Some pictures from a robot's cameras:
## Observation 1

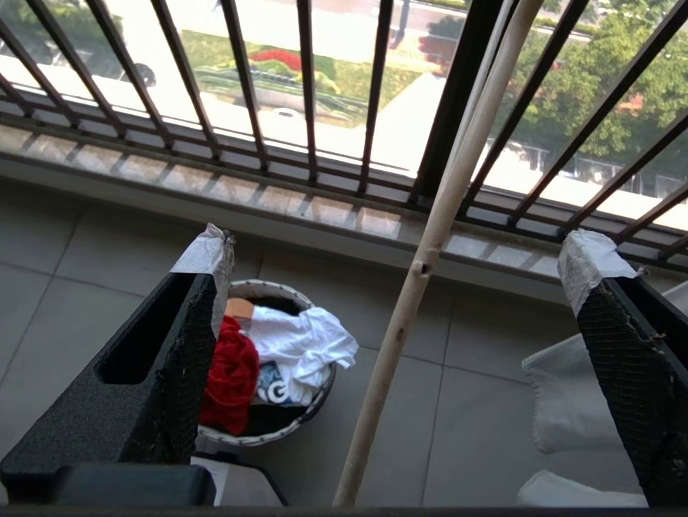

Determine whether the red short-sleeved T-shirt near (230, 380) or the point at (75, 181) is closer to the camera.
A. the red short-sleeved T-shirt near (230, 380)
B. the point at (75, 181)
A

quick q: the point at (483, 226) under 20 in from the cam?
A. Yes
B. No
B

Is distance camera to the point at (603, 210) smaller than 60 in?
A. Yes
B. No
A

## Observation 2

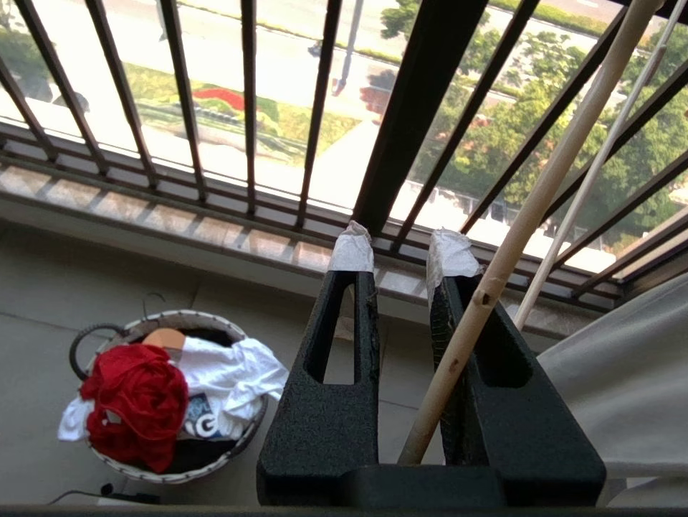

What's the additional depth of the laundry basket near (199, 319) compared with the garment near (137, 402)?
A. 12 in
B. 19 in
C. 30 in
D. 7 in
D

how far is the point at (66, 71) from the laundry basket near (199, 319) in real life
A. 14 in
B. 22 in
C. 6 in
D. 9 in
B

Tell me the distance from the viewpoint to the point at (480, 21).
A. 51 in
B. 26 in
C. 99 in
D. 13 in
B

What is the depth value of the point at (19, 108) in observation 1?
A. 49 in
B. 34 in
A

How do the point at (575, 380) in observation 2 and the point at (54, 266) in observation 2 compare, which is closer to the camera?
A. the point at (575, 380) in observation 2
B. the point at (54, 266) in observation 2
A

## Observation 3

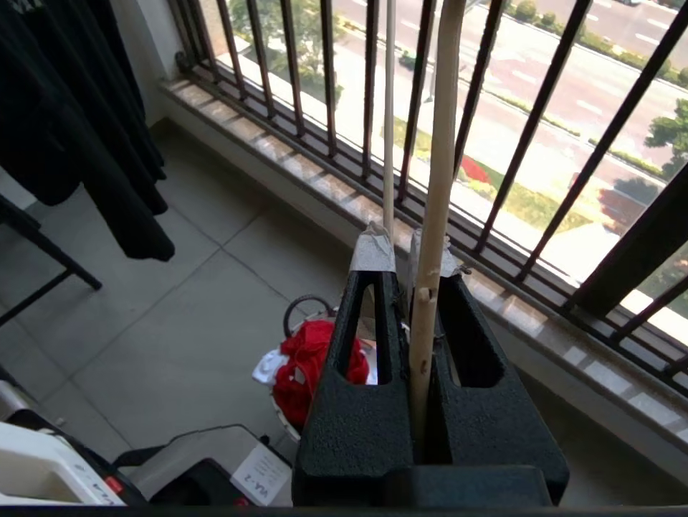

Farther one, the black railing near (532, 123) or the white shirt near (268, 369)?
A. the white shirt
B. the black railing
A

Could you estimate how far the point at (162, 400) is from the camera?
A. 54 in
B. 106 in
A

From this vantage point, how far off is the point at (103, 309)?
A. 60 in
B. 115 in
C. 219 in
A

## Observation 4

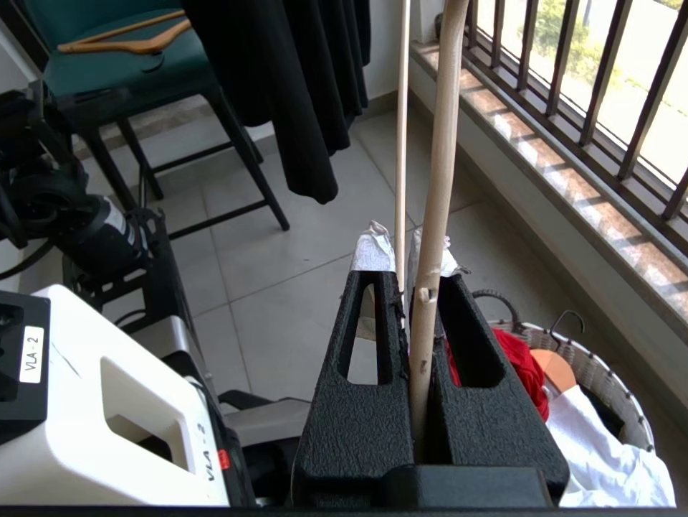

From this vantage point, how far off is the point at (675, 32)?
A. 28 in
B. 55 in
A

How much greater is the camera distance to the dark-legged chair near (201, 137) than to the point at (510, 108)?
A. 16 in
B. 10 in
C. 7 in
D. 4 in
A

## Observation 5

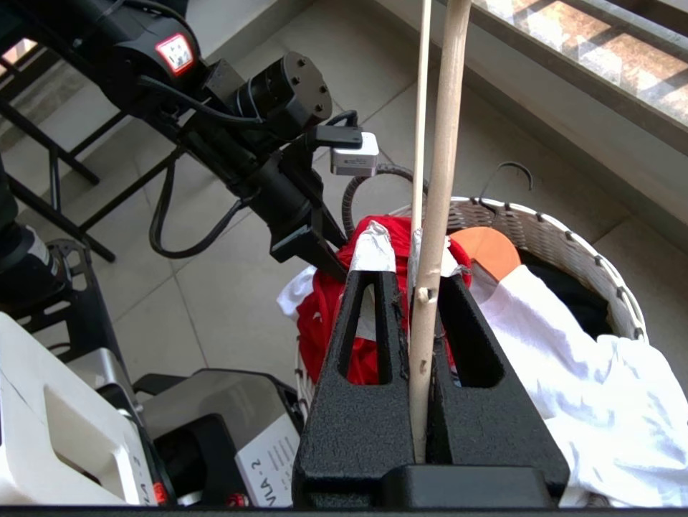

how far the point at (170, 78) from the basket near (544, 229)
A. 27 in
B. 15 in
B

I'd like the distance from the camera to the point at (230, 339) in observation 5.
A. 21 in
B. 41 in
B

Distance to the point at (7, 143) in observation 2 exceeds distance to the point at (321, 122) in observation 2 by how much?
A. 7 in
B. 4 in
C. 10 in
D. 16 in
C

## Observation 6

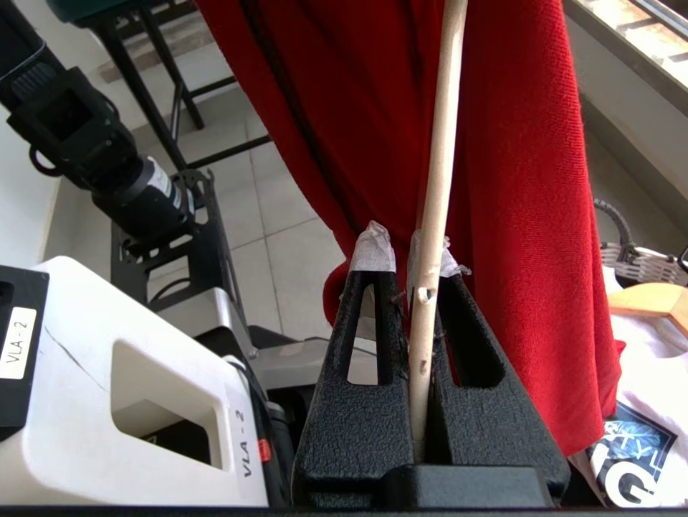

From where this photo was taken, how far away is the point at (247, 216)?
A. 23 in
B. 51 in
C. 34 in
B

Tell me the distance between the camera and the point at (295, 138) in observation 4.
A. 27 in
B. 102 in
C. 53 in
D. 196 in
A

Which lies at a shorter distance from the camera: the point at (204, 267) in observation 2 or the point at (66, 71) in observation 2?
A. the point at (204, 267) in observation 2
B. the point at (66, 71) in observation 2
B

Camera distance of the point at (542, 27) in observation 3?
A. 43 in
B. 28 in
B

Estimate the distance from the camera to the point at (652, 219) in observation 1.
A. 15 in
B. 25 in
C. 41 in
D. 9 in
C

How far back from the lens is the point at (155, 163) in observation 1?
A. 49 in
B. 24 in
A

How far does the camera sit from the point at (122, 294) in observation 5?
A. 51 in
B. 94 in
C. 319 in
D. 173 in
A

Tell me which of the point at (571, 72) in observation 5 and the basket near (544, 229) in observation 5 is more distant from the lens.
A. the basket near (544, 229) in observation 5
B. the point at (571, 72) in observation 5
B

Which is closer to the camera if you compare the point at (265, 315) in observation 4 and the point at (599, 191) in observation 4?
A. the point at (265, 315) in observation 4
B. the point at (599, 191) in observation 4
B

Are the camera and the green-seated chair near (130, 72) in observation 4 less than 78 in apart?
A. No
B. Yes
B

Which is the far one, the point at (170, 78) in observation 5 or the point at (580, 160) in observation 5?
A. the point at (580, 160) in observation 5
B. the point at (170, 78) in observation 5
A

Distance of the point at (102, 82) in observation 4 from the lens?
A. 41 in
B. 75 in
A

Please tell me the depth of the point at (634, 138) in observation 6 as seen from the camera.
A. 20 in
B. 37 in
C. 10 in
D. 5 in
B

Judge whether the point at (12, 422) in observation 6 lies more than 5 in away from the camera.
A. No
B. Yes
B

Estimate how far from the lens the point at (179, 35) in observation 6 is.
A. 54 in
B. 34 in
A

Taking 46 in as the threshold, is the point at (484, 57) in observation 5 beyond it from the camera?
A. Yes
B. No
B

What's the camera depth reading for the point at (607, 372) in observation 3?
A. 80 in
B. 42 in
B

